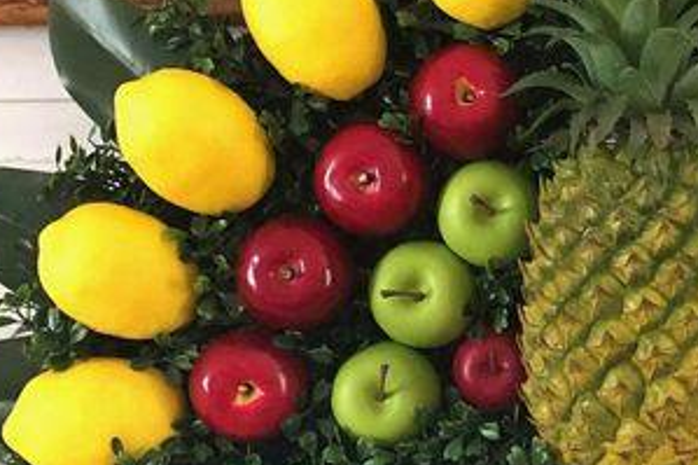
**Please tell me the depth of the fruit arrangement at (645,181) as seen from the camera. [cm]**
114.5 cm

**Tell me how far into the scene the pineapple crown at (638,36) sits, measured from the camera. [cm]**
114.7 cm

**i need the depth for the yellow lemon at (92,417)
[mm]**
1212 mm

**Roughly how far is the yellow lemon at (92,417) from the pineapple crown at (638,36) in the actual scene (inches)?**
13.0 in

